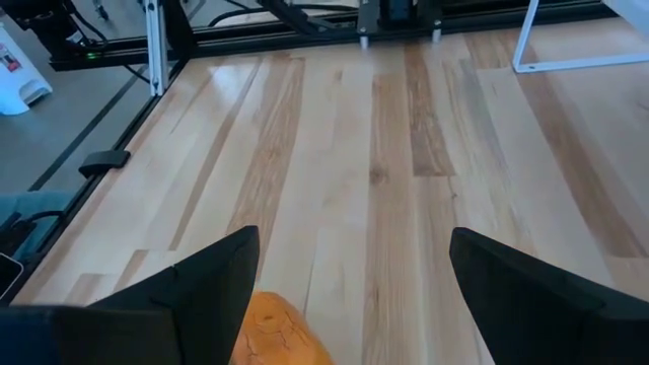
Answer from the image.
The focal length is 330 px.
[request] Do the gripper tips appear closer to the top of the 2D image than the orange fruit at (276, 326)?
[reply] Yes.
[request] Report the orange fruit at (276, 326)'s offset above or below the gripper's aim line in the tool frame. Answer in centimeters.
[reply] It's 9.2 centimeters down in the gripper's frame.
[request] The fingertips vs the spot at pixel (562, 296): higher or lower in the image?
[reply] In the image, the fingertips appear higher than the spot at pixel (562, 296).
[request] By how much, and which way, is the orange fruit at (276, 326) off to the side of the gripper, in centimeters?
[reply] From here, 3.9 centimeters left.
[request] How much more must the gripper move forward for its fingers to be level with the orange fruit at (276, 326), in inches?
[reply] 2.2 inches or so.
